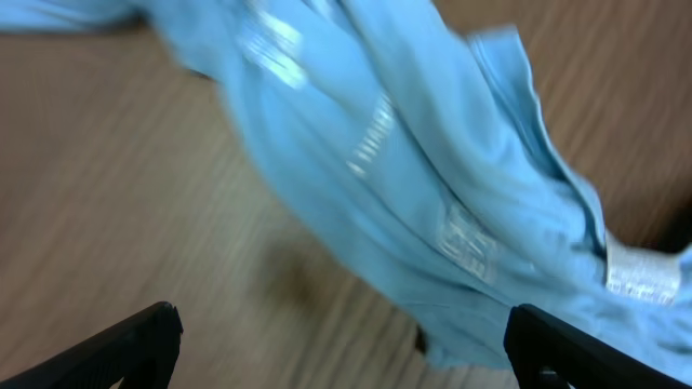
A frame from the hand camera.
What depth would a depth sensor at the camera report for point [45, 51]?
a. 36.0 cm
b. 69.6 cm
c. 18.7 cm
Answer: c
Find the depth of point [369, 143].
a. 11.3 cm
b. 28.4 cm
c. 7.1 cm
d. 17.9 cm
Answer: d
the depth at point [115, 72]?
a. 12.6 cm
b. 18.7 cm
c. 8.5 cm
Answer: b
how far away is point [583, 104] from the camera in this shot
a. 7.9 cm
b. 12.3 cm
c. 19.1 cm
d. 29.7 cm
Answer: c
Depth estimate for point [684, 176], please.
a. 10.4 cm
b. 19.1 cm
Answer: b
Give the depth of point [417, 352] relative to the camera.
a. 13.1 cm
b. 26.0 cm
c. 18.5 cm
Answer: c
